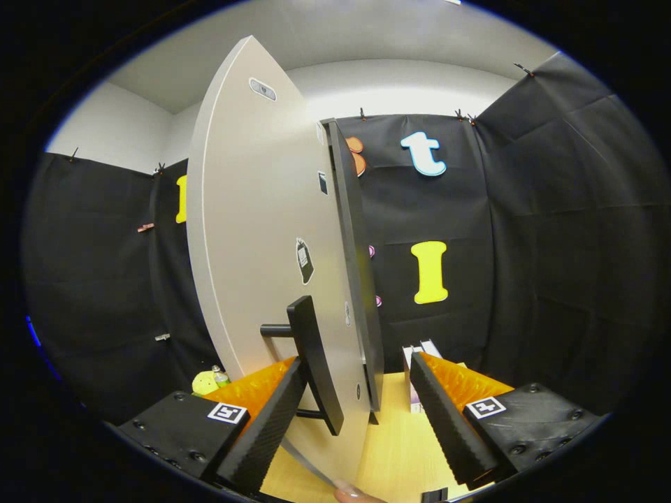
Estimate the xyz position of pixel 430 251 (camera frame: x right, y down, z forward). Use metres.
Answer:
(0.366, -0.001, 0.837)

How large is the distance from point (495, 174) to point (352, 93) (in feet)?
2.67

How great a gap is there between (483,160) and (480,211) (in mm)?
275

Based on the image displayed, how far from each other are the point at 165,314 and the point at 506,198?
1.69m

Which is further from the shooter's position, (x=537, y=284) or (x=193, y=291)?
(x=193, y=291)

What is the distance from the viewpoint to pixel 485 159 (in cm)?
75.8

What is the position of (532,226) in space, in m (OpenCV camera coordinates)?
(0.710, -0.115, 0.600)

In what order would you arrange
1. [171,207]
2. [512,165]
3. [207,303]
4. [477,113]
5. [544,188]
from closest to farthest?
[207,303]
[544,188]
[512,165]
[477,113]
[171,207]

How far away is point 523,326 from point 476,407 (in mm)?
924

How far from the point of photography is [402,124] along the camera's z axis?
83.4 cm

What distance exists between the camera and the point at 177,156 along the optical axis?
0.97 metres

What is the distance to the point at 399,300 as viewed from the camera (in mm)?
865

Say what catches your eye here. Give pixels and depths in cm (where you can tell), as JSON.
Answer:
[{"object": "grey cabinet door", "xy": [260, 230]}, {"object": "small bottle", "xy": [221, 377], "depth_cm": 61.8}]

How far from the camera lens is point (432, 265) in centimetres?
83.8

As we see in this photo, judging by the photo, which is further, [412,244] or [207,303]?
[412,244]

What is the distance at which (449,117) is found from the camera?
0.79 m

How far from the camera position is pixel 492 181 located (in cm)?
75.0

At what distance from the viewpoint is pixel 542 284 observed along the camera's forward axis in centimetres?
56.2
